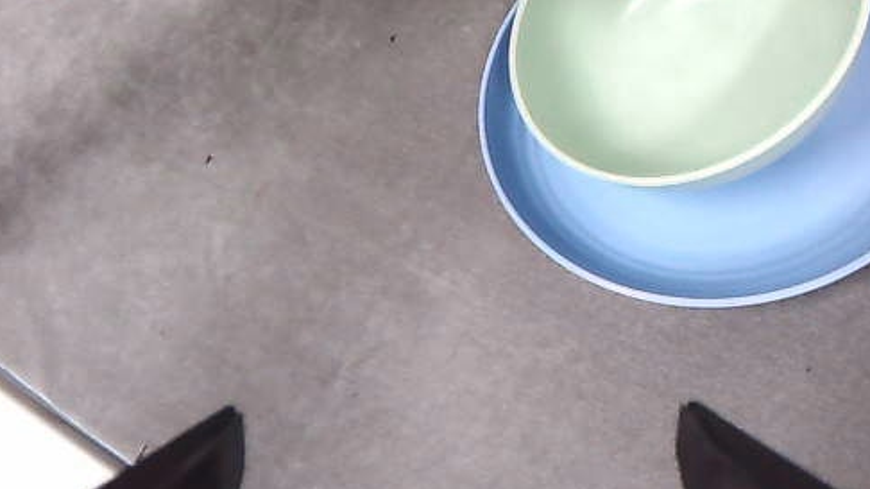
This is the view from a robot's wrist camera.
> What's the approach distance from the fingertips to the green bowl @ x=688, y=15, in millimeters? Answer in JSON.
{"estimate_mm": 271}
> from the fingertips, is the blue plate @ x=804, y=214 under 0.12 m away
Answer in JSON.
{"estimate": false}
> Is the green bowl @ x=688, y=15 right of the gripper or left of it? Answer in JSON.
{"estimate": "right"}
